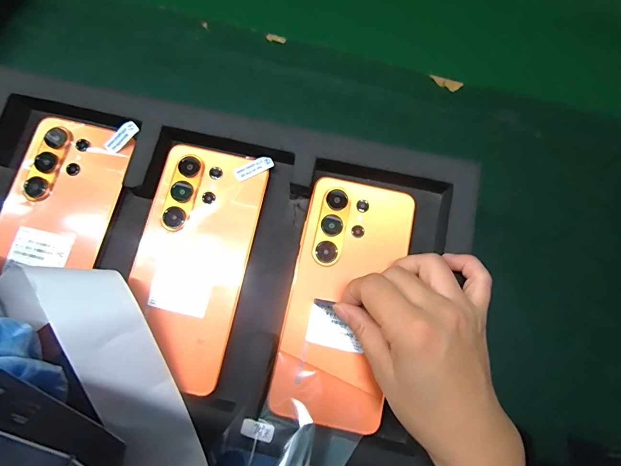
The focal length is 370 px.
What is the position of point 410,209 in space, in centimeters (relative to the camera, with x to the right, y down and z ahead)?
(7.4, -1.7, 27.5)

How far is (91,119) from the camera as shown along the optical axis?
28.4cm

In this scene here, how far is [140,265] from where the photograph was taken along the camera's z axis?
26.1 cm

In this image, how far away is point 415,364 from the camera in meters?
0.193

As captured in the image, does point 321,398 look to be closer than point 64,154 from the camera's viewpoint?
Yes

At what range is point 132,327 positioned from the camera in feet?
0.754

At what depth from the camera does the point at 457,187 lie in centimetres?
26.5

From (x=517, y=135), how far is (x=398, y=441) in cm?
31.1

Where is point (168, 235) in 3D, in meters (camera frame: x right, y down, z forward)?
(-0.102, 0.002, 0.267)

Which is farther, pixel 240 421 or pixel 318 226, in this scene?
pixel 318 226

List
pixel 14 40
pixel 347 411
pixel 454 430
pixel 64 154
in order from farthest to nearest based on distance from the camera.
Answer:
pixel 14 40 > pixel 64 154 > pixel 347 411 > pixel 454 430

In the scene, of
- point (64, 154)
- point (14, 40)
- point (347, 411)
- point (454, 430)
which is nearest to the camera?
point (454, 430)

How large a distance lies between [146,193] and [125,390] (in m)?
0.134

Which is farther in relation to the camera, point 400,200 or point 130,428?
point 400,200

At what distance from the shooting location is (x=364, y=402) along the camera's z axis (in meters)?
0.249

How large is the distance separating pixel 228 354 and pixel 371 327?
0.332 feet

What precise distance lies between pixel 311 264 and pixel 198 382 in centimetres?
11.1

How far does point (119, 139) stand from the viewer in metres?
0.277

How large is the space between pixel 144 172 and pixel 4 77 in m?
0.124

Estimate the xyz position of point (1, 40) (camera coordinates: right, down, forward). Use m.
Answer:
(-0.326, -0.203, 0.390)

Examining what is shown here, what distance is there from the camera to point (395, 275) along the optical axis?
0.759 ft

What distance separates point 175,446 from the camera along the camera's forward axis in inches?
8.74

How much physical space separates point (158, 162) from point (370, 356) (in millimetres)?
201
